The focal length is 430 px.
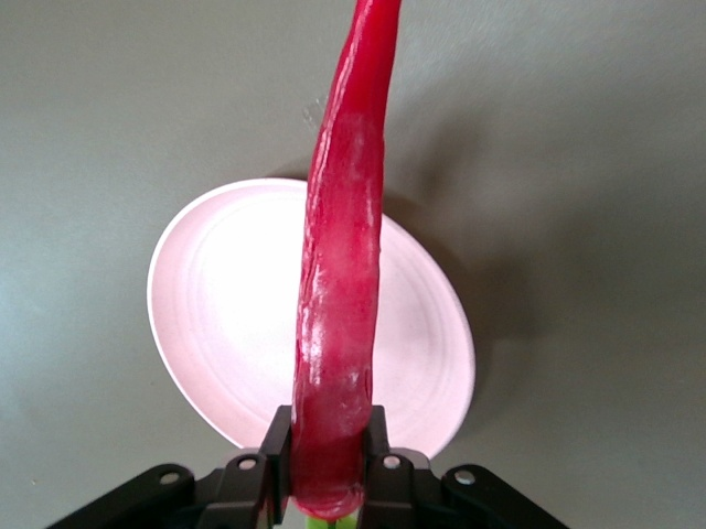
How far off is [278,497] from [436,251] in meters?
0.14

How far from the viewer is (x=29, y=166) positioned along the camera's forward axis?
0.28 m

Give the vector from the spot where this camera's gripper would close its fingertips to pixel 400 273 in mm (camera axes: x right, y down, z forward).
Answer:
(33, -60, 56)

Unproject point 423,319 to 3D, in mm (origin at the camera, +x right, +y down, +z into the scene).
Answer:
(35, 26, 226)

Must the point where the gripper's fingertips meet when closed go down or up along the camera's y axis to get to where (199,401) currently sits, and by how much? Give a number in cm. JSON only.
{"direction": "down", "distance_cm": 2.5}

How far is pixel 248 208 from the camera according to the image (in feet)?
0.75

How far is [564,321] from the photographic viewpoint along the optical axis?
21.4cm

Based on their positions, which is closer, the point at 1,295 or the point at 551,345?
the point at 551,345

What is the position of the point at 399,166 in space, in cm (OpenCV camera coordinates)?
(2.1, -5.0, 20.8)

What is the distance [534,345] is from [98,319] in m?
0.30

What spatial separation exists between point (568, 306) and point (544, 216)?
0.159 ft

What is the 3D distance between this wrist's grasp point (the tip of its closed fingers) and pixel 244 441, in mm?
142

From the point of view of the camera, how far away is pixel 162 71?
8.86 inches

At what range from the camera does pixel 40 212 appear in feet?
0.96

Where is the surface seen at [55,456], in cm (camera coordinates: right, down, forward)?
(-29.9, 18.7, 42.2)

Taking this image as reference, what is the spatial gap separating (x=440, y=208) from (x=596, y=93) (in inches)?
3.14

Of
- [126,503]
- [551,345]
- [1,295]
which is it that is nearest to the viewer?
[126,503]

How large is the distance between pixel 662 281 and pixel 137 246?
29.7cm

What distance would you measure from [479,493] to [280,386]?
19.3 centimetres

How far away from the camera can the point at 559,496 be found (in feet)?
0.84

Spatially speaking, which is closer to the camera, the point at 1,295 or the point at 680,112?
the point at 680,112

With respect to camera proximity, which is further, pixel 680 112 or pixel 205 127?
pixel 205 127

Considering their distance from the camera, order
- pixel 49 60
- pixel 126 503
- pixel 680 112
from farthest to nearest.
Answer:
pixel 49 60
pixel 680 112
pixel 126 503

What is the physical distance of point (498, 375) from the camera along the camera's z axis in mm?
237

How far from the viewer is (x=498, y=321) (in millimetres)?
225

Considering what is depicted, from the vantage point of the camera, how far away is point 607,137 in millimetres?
178

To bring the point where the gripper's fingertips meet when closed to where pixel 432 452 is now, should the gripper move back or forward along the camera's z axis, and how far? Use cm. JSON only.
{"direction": "forward", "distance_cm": 7.2}
